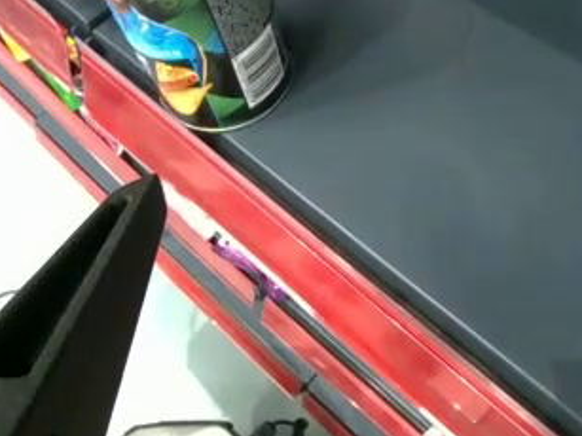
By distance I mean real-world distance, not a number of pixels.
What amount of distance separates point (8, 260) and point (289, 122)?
127.8 cm

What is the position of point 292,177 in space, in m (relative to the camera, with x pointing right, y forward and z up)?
(0.002, 0.281, 0.018)

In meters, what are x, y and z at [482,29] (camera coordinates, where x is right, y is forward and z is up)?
(0.095, 0.302, 0.094)

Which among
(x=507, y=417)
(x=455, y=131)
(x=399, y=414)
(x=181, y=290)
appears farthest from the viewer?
(x=181, y=290)

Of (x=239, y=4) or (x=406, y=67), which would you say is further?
(x=406, y=67)

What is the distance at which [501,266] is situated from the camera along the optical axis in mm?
244

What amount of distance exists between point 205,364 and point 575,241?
1012mm

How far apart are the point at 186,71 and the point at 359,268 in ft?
0.352

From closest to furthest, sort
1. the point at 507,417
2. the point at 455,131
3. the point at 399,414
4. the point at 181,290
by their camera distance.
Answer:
1. the point at 507,417
2. the point at 455,131
3. the point at 399,414
4. the point at 181,290

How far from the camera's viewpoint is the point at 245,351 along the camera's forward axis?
44.93 inches

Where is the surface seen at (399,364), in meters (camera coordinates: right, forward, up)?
(0.045, 0.253, -0.060)

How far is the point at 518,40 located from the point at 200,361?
99.8 centimetres

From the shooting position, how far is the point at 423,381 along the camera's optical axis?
24.7 centimetres

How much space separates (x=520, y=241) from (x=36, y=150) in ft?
4.675

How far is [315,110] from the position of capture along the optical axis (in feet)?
0.973

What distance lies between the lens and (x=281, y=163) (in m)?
0.285

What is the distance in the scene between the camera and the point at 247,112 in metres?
0.289

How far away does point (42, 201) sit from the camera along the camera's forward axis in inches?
56.85

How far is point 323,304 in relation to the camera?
27.5 cm

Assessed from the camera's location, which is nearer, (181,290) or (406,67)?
(406,67)

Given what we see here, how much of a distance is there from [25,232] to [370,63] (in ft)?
4.217

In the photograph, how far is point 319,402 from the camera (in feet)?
3.456
